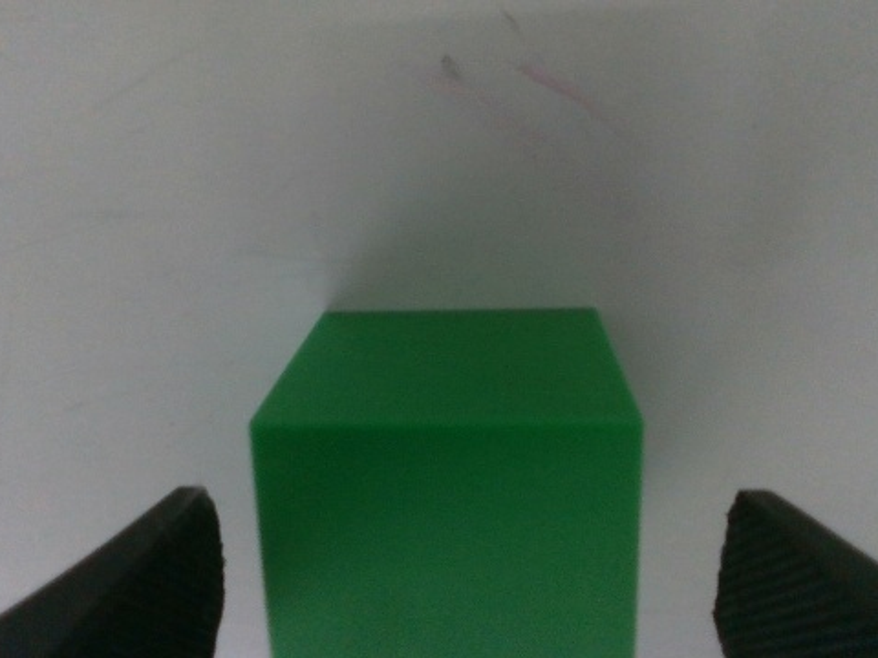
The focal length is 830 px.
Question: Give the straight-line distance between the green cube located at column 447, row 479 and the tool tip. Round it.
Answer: My estimate: 1 cm.

